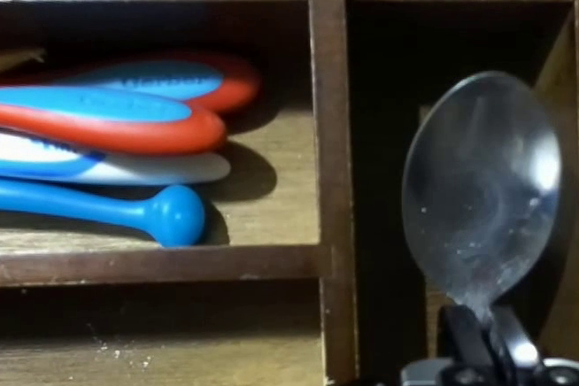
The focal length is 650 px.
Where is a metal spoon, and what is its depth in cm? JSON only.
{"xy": [484, 154], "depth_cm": 17.0}
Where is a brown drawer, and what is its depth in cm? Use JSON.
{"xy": [43, 359], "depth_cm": 20.3}
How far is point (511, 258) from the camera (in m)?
0.171
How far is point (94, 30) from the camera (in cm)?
17.8
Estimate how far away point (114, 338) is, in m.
0.204
